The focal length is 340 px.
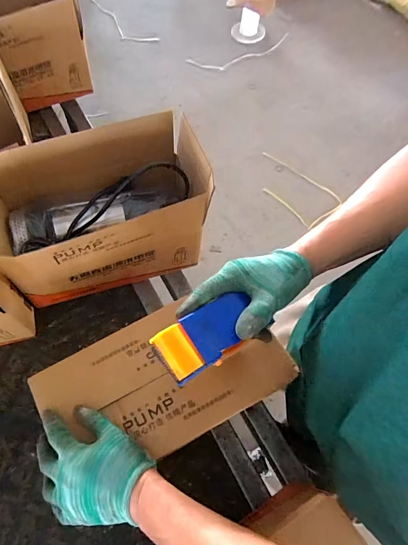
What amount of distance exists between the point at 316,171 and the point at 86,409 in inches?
67.28

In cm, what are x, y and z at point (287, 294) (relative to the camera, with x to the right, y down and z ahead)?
(9.1, 2.8, 41.7)

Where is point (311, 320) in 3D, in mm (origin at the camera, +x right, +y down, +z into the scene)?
(142, 69, 502)

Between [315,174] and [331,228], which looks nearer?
[331,228]

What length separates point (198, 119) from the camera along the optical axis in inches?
78.82

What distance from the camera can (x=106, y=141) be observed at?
0.562 metres

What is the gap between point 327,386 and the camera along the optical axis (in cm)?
36.9

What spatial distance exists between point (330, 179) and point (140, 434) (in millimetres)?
1651

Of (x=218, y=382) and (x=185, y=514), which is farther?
(x=218, y=382)

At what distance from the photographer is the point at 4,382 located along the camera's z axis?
0.550 metres

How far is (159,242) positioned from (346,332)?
0.312 metres

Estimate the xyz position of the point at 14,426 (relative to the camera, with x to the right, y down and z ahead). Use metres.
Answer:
(-0.328, 0.266, 0.524)

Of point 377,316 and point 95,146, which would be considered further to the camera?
point 95,146

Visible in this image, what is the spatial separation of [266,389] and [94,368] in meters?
0.236

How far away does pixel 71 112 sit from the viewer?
35.19 inches

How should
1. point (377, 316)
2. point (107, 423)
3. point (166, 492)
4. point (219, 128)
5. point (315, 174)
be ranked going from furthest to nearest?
point (219, 128)
point (315, 174)
point (107, 423)
point (166, 492)
point (377, 316)

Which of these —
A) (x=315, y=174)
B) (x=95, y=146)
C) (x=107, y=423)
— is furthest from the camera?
(x=315, y=174)

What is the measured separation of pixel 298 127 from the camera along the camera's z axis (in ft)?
6.681

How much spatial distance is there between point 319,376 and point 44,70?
2.826 ft

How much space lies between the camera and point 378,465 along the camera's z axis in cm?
29.0

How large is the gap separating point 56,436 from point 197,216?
366mm

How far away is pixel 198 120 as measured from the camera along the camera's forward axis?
6.571 ft

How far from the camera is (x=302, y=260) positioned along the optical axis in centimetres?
43.5
